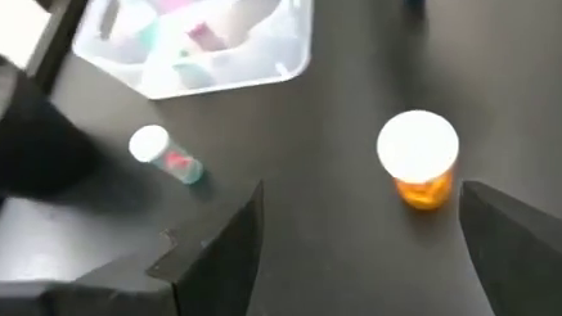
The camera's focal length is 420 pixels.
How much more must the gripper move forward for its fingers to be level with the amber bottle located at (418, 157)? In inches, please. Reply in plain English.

The forward distance from the fingertips along the approach axis to the amber bottle located at (418, 157) is 4.9 inches.

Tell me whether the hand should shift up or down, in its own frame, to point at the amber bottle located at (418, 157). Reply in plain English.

For pointing at the amber bottle located at (418, 157), the required vertical shift in the gripper's own frame is down.

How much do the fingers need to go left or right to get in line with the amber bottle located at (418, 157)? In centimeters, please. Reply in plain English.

The lateral offset of the amber bottle located at (418, 157) from the gripper fingertips is 4.3 centimeters right.

